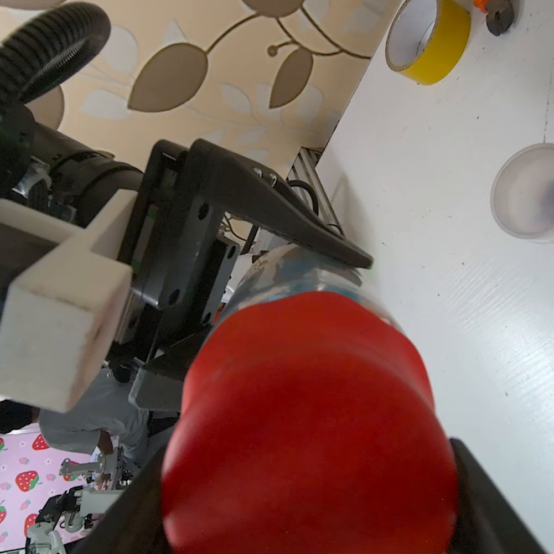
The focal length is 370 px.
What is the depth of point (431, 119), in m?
0.460
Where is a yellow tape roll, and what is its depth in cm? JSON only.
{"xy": [433, 21], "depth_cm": 43.5}
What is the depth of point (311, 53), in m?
0.635
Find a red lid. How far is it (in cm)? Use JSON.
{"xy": [311, 474], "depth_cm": 7.3}
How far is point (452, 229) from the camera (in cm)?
41.4
